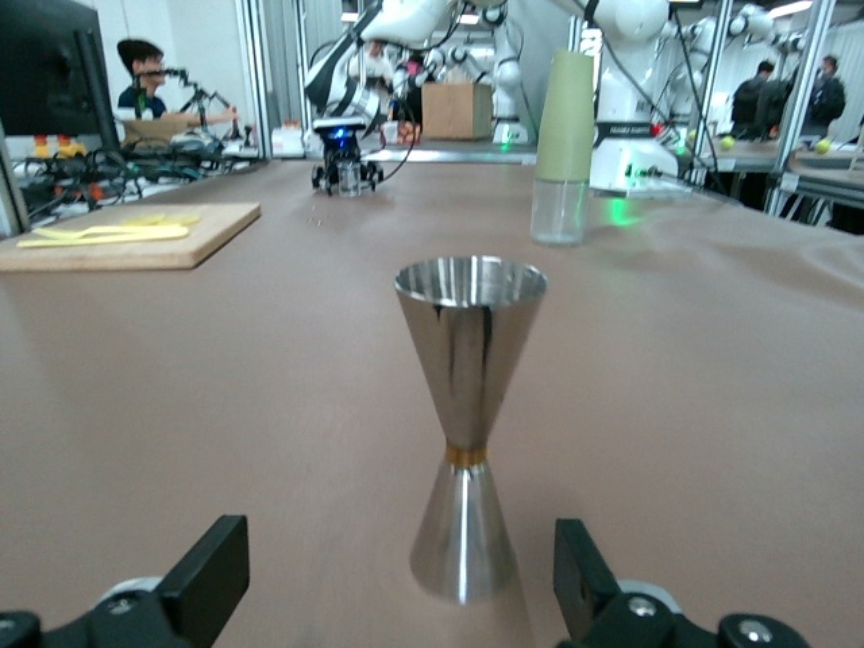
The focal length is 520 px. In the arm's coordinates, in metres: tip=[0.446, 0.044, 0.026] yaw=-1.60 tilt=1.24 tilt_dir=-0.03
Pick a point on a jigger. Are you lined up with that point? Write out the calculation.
Jigger: pixel (469, 307)
Going straight down, the gripper lands at: (408, 619)
Error right in the image ≈ 0.020 m
Error up in the image ≈ 0.008 m
Image right, in the arm's axes = (cos(yaw), sin(yaw)) = (cos(-1.60), sin(-1.60)) = (-0.029, -1.000)
Image up, in the arm's axes = (-sin(yaw), cos(yaw)) = (1.000, -0.029)
Move = error right * image right + error up * image up = 0.020 * (-0.029, -1.000) + 0.008 * (1.000, -0.029) = (0.007, -0.020) m
Goal = tip + move = (0.446, 0.044) + (0.007, -0.020) = (0.453, 0.024) m
Distance to move = sqrt(0.007^2 + (-0.020)^2) = 0.021 m
Lined up (within 0.02 m)? 0.021 >= 0.02, so no
